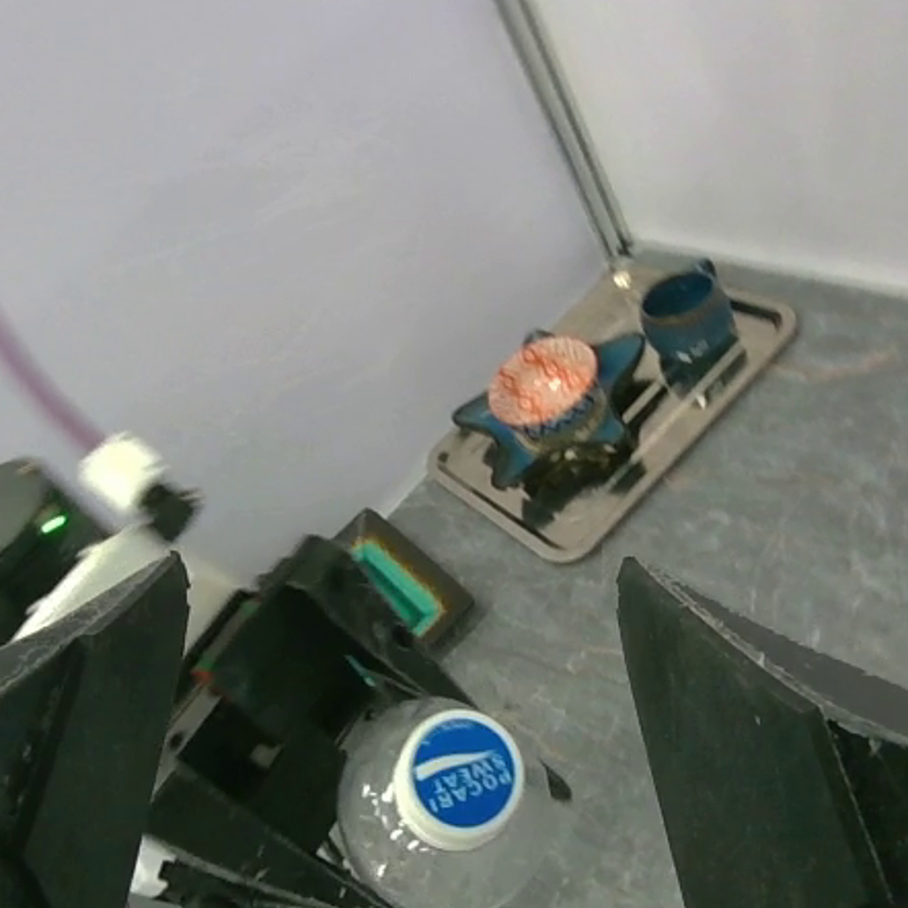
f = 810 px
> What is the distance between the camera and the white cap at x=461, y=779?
About 18.6 cm
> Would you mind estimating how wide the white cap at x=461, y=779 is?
About 2.9 cm
